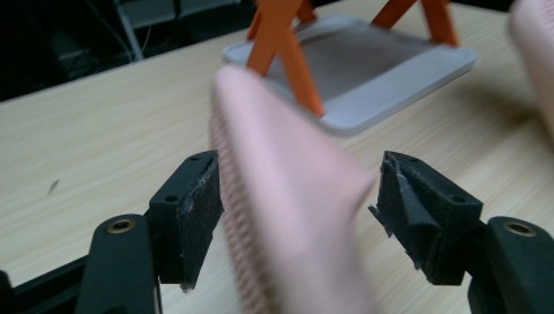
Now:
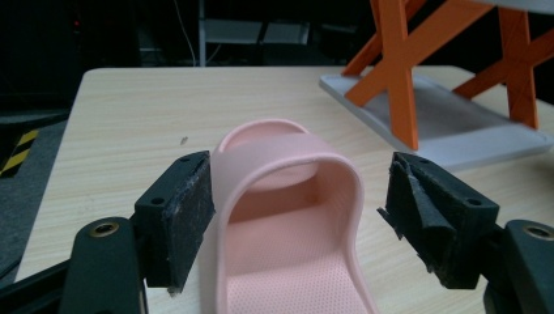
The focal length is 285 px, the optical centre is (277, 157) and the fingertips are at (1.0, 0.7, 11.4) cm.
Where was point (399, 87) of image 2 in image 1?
[286, 45]
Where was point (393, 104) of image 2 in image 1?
[287, 66]
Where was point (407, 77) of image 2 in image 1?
[289, 34]
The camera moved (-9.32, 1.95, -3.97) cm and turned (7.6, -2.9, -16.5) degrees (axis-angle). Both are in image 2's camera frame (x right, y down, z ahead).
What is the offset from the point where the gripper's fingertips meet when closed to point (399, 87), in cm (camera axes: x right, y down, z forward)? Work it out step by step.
In image 1: (286, 45)
Lens distortion: small
Corrected for the turn = (286, 45) rotated by (-7.6, 2.9, 16.5) degrees = (325, 95)
Parallax in x = 325 - 399 = -74 px
Pixels from centre = 325 - 277 = 48 px
Depth = (focal length * move right - pixels from centre * move ahead) / parallax = (285 * (-9.32) - 48 * (-3.97)) / (-74) = (-2656.2 - (-190.56)) / (-74) = -2465.64 / (-74) = 33.3 cm
Right of the camera = (x - centre x) * depth / focal length = (399 - 277) * 33.3 / 285 = 14.3 cm
Down from the camera = (y - centre y) * depth / focal length = (87 - 157) * 33.3 / 285 = -8.2 cm
From the fingertips = (right, down, depth) - fingertips = (14.3, -8.2, 33.3) - (1.0, 0.7, 11.4) = (13.3, -8.9, 21.9) cm
Would the fingertips close on that exact spot? no
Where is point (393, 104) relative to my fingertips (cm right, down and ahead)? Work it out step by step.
In image 1: (287, 66)
Lens distortion: small
Corrected for the turn = (287, 66) rotated by (-7.6, 2.9, 16.5) degrees = (320, 114)
Parallax in x = 320 - 393 = -73 px
Pixels from centre = 320 - 277 = 43 px
Depth = (focal length * move right - pixels from centre * move ahead) / parallax = (285 * (-9.32) - 43 * (-3.97)) / (-73) = (-2656.2 - (-170.71)) / (-73) = -2485.49 / (-73) = 34.0 cm
Right of the camera ≈ 14.1 cm
Down from the camera ≈ -6.4 cm
From the fingertips = (right, down, depth) - fingertips = (14.1, -6.4, 34.0) - (1.0, 0.7, 11.4) = (13.1, -7.1, 22.6) cm
Would the fingertips close on that exact spot? no
